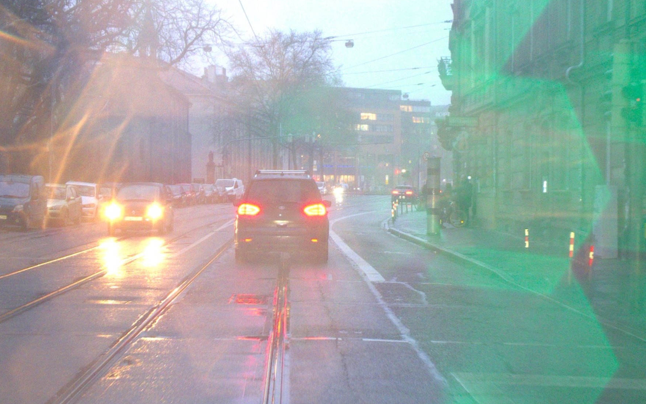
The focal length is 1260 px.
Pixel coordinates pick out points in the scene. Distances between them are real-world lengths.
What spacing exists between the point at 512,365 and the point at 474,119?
33.4m

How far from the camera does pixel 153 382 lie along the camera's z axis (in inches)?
382

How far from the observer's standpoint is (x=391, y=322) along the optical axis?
1410 cm

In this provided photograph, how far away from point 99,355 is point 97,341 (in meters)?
1.22

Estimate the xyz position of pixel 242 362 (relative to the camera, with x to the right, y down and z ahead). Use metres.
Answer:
(-0.69, 1.36, 10.76)

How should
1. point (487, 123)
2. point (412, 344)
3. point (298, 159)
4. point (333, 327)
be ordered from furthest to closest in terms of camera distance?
point (487, 123) > point (298, 159) > point (333, 327) > point (412, 344)

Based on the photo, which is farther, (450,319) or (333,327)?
(450,319)

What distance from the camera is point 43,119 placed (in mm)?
55274

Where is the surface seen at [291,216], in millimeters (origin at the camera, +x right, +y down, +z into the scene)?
(-594, 275, 23710)

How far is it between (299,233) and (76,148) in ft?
150

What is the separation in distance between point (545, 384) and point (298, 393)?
7.14 feet

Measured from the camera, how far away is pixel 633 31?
12.4m

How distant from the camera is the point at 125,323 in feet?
44.3

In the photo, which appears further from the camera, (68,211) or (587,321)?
(68,211)

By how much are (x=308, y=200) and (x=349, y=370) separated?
13461mm

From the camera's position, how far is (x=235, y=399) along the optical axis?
901cm

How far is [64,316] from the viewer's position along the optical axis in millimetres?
14002

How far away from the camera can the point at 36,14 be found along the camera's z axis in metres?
37.6

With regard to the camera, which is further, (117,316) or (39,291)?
(39,291)

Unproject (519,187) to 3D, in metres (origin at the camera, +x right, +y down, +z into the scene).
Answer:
(6.09, -0.44, 38.91)

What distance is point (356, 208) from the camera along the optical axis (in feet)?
78.4

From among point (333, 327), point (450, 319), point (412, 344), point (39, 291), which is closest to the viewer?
point (412, 344)

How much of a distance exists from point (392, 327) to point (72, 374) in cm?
459
